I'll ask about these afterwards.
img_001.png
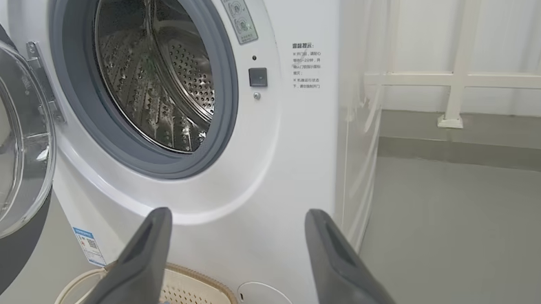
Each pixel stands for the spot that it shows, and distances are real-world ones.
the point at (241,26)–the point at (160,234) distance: 14 inches
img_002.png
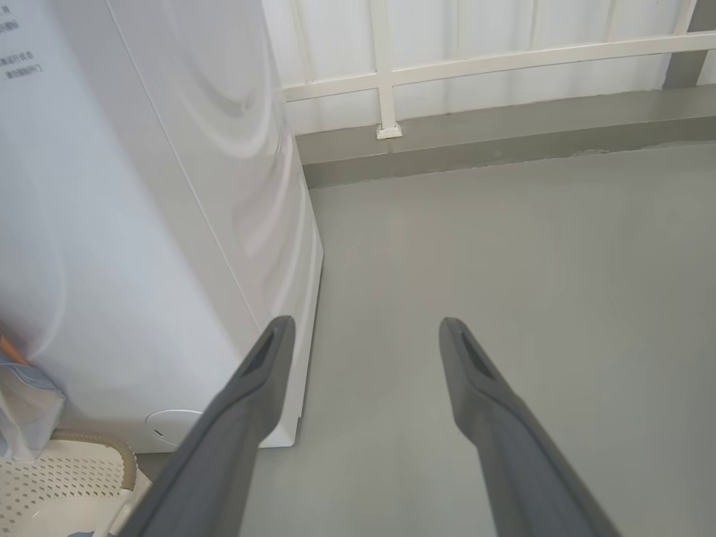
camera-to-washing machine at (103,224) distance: 10 inches
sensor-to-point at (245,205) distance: 16 inches
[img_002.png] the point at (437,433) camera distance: 19 inches
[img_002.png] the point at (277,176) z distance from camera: 21 inches
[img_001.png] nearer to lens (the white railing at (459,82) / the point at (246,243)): the point at (246,243)
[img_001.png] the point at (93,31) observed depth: 23 inches
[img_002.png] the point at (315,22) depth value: 40 inches
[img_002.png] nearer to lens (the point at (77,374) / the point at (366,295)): the point at (77,374)
